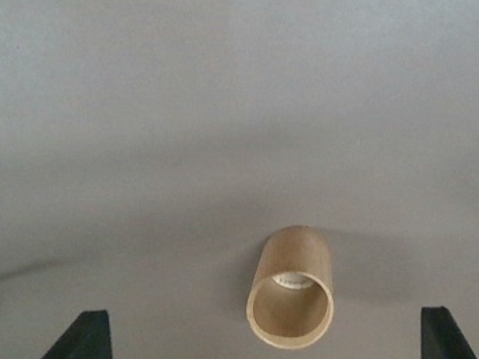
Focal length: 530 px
<question>Is the brown cylindrical cup seen at (289, 308) positioned less than 1000 millimeters from the arm's fingertips?
Options: No | Yes</question>
<answer>Yes</answer>
